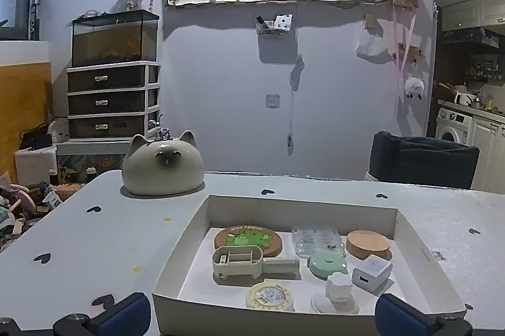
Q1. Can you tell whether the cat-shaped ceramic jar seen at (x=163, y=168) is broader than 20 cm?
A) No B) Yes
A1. A

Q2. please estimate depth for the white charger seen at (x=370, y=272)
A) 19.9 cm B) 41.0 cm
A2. B

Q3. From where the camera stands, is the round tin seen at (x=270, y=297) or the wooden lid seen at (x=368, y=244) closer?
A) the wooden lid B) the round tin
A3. B

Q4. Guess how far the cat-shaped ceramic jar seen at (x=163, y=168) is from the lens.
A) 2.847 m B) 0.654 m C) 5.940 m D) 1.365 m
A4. B

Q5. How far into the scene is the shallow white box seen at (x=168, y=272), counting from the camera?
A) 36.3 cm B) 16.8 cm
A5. A

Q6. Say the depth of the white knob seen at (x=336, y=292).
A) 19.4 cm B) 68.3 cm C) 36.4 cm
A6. C

